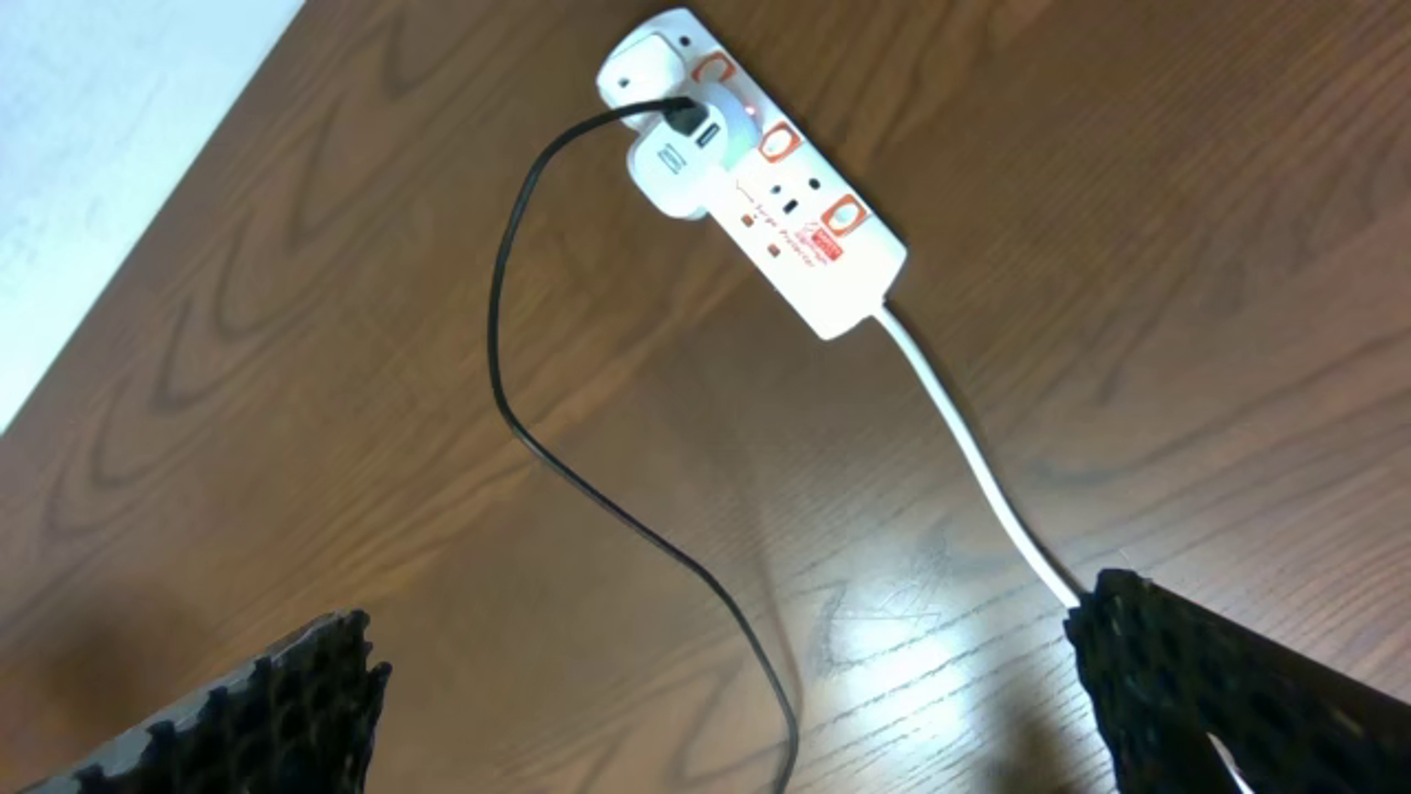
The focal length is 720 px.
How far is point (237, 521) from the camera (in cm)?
57.3
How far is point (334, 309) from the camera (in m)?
0.52
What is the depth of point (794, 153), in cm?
38.8
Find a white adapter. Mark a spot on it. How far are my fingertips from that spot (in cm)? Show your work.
Where the fingertips would meet: at (697, 656), depth ≈ 9.5 cm
White adapter: at (722, 162), depth ≈ 36.8 cm
Forward = object depth - fingertip depth = 36.8 - 9.5 = 27.3 cm
Right of the fingertips ≈ 1.2 cm
Down from the fingertips ≈ -15.4 cm
Straight-line distance = √(forward² + right² + down²) = √(27.3² + 1.2² + (-15.4)²) = 31.4 cm
